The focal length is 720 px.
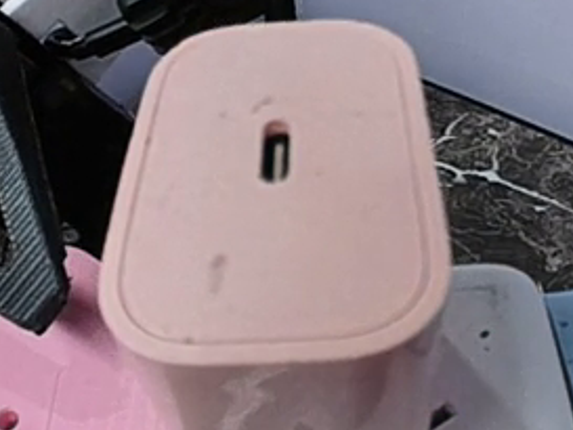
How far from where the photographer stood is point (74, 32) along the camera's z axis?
0.691 feet

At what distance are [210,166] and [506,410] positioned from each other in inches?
2.06

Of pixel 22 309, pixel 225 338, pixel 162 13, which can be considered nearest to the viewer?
pixel 225 338

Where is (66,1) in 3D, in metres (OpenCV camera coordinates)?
(-0.069, -0.065, 0.208)

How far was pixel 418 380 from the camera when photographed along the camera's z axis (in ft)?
0.186

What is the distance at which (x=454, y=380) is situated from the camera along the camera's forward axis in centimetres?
9.0

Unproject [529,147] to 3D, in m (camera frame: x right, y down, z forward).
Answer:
(0.217, -0.060, 0.616)

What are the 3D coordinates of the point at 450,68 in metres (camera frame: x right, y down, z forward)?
(0.169, -0.154, 0.725)

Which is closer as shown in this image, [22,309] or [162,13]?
[22,309]

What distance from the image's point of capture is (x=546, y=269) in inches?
19.50

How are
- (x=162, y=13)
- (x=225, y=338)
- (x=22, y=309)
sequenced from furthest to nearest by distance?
(x=162, y=13) > (x=22, y=309) > (x=225, y=338)

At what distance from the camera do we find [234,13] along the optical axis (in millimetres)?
212

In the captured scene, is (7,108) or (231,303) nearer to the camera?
(231,303)

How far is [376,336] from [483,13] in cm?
66.6

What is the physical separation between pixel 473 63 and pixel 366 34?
0.671 meters

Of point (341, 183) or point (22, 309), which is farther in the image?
point (22, 309)

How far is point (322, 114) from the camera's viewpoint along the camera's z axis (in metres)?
0.063

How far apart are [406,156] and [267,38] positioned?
0.76 inches

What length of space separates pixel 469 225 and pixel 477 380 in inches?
18.46

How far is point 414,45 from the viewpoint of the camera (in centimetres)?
75.0

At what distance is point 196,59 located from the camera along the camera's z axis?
68 mm

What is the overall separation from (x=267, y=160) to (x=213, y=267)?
11 millimetres

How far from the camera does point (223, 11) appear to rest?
0.210m
